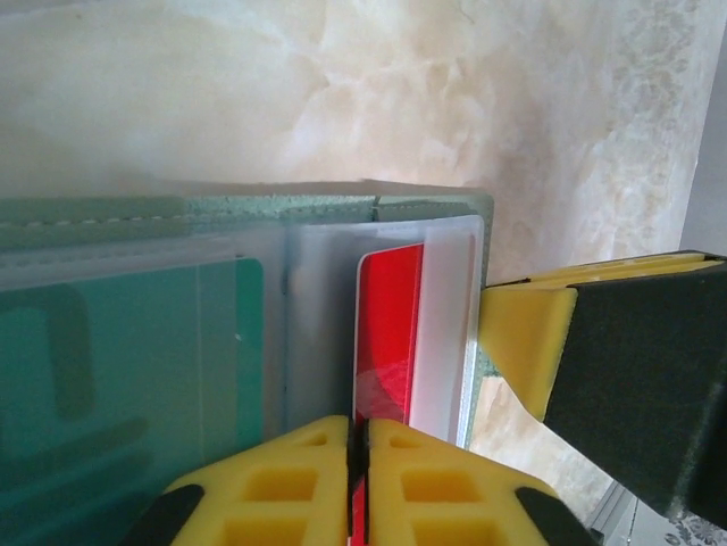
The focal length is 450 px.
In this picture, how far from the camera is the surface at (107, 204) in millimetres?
About 63 mm.
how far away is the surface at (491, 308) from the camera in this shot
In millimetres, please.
Somewhere near 133 mm.
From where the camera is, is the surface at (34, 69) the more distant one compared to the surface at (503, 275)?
No.
